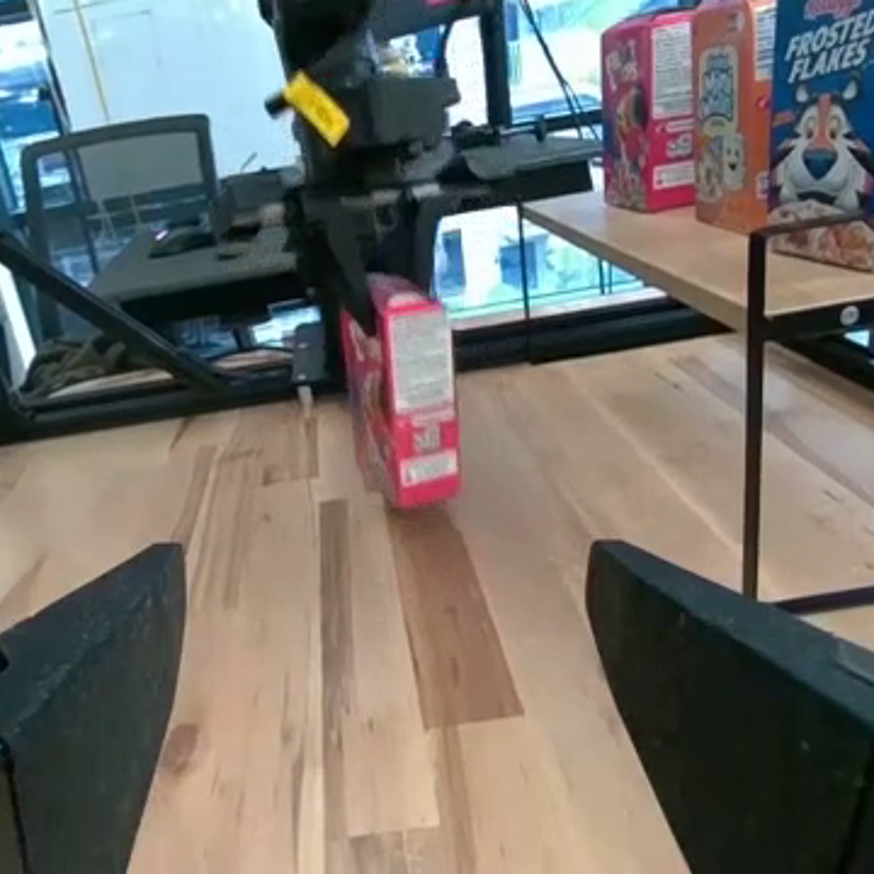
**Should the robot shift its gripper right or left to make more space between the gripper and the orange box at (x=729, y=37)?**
left

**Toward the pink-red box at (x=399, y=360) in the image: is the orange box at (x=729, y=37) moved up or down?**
down

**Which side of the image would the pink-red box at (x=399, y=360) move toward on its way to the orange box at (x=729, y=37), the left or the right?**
right

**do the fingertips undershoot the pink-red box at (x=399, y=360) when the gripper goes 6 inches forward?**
yes

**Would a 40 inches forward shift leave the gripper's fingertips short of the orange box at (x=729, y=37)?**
no

